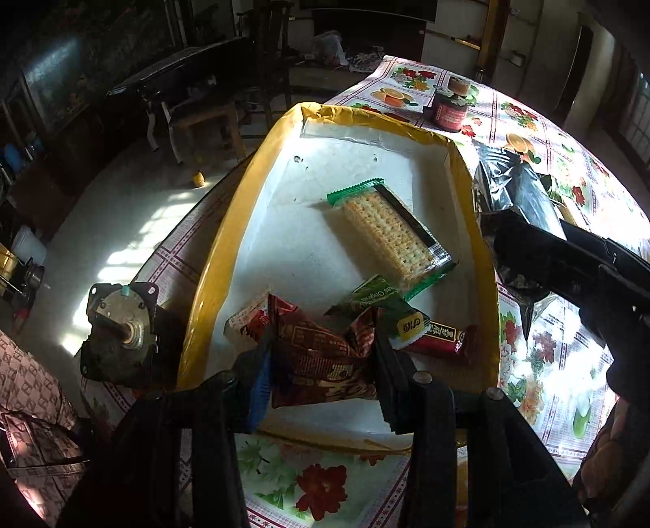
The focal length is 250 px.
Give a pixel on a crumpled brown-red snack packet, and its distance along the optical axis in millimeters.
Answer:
[325,361], 93 millimeters

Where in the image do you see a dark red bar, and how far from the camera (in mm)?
(439, 337), 147 mm

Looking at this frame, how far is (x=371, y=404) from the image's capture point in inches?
5.58

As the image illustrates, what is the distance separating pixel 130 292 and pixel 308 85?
2044 mm

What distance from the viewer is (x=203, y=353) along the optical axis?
13.4cm

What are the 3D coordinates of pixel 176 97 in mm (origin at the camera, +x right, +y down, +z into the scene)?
(-941, -1100, 1121)

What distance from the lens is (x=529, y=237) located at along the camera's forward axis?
0.07 m

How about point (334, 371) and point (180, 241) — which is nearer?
point (334, 371)

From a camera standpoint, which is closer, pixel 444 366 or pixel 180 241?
pixel 444 366

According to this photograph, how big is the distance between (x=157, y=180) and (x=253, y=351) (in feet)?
5.98

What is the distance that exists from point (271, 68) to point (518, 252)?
1752mm

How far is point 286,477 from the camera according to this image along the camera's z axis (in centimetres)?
11.6

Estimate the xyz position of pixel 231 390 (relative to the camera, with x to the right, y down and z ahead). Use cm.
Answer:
(-3.0, 4.0, 7.0)

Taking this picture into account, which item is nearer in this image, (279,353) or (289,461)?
(279,353)

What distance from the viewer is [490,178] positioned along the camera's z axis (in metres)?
0.08

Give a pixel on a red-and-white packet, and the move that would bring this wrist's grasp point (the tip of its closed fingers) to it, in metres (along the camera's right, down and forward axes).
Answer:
(248, 320), offset (-0.047, -0.001, 0.021)

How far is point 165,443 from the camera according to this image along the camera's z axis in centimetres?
4.8

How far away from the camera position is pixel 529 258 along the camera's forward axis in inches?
2.66

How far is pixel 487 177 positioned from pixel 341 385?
4.07 inches

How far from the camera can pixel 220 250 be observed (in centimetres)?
14.8
